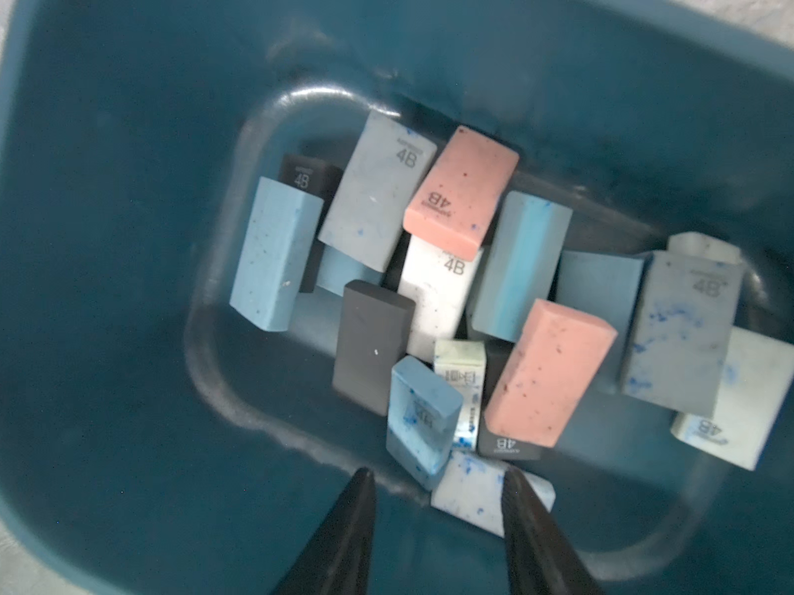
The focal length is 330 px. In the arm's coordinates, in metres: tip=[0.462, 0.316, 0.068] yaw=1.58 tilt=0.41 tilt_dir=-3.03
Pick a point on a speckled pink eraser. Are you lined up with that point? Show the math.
Speckled pink eraser: at (552, 370)
Going straight down, the gripper lands at: (445, 455)
Offset right in the picture ≈ 0.033 m
Offset up in the picture ≈ 0.029 m
Picture right, in the arm's axes = (cos(yaw), sin(yaw)) = (cos(1.58), sin(1.58)) = (-0.009, 1.000)
Picture up, in the arm's axes = (-sin(yaw), cos(yaw)) = (-1.000, -0.009)
Move = offset right * picture right + offset up * picture up = 0.033 * (-0.009, 1.000) + 0.029 * (-1.000, -0.009) = (-0.029, 0.033) m
Goal = tip + move = (0.462, 0.316) + (-0.029, 0.033) = (0.433, 0.349) m
Length of the move = sqrt((-0.029)^2 + 0.033^2) = 0.044 m
Lined up (within 0.02 m)? 0.044 >= 0.02, so no
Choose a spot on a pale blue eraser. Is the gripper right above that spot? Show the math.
Pale blue eraser: at (422, 417)
Going straight down, the gripper lands at: (445, 455)
Offset right in the picture ≈ -0.007 m
Offset up in the picture ≈ 0.012 m
Picture right, in the arm's axes = (cos(yaw), sin(yaw)) = (cos(1.58), sin(1.58)) = (-0.009, 1.000)
Picture up, in the arm's axes = (-sin(yaw), cos(yaw)) = (-1.000, -0.009)
Move = offset right * picture right + offset up * picture up = -0.007 * (-0.009, 1.000) + 0.012 * (-1.000, -0.009) = (-0.012, -0.007) m
Goal = tip + move = (0.462, 0.316) + (-0.012, -0.007) = (0.450, 0.309) m
Length of the move = sqrt((-0.012)^2 + (-0.007)^2) = 0.014 m
Lined up (within 0.02 m)? 0.014 < 0.02, so yes
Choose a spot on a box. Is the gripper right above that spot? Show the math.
Box: at (114, 257)
Going straight down, the gripper lands at: (445, 455)
Offset right in the picture ≈ -0.103 m
Offset up in the picture ≈ 0.061 m
Picture right, in the arm's axes = (cos(yaw), sin(yaw)) = (cos(1.58), sin(1.58)) = (-0.009, 1.000)
Picture up, in the arm's axes = (-sin(yaw), cos(yaw)) = (-1.000, -0.009)
Move = offset right * picture right + offset up * picture up = -0.103 * (-0.009, 1.000) + 0.061 * (-1.000, -0.009) = (-0.060, -0.104) m
Goal = tip + move = (0.462, 0.316) + (-0.060, -0.104) = (0.402, 0.212) m
Length of the move = sqrt((-0.060)^2 + (-0.104)^2) = 0.120 m
Lined up (within 0.02 m)? 0.120 >= 0.02, so no
